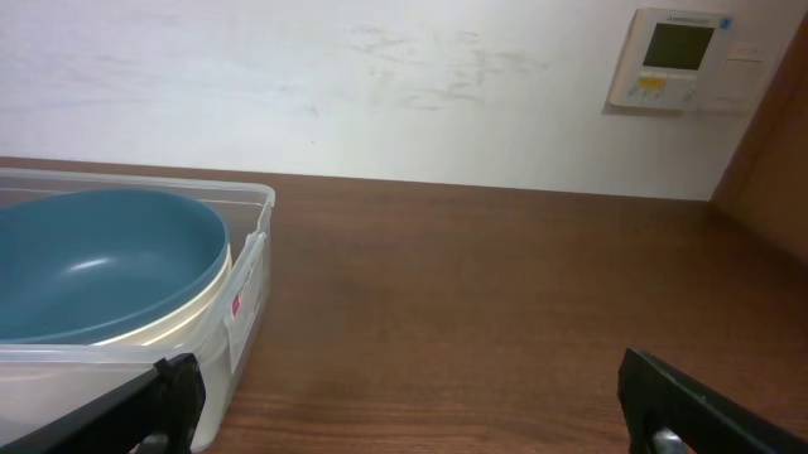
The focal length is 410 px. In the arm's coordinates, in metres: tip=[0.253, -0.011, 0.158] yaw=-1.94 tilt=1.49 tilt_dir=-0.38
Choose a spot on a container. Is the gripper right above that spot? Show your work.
Container: pixel (54, 376)
Going straight down, the gripper lands: below the image
Error right in the image ≈ -0.156 m
Error up in the image ≈ 0.066 m
Image right, in the arm's axes = (cos(yaw), sin(yaw)) = (cos(-1.94), sin(-1.94)) = (-0.361, -0.933)
Image up, in the arm's axes = (-sin(yaw), cos(yaw)) = (0.933, -0.361)
Move = error right * image right + error up * image up = -0.156 * (-0.361, -0.933) + 0.066 * (0.933, -0.361) = (0.118, 0.122) m
Goal = tip + move = (0.253, -0.011) + (0.118, 0.122) = (0.371, 0.111) m
Length of the move = sqrt(0.118^2 + 0.122^2) = 0.170 m
Lined up (within 0.02 m)? 0.170 >= 0.02, so no
